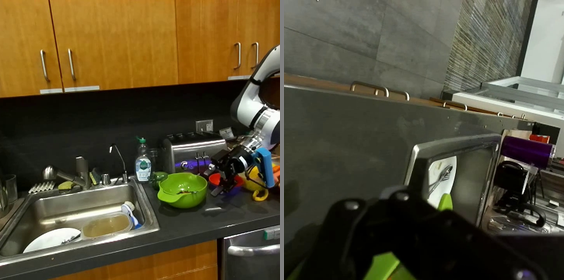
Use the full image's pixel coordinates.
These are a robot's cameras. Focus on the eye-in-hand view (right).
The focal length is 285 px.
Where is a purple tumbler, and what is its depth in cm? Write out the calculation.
Position in the image: (527, 151)
Edge pixels: (524, 162), (528, 140)
Size in the image = sqrt((528 - 524)^2 + (162 - 140)^2) = 22 px
Real size ≈ 7.3 cm
Distance = focal length * real size / size in the image = 285 * 7.3 / 22 = 94.6 cm
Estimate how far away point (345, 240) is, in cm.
8.9
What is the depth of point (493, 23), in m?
3.18
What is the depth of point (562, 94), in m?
4.61
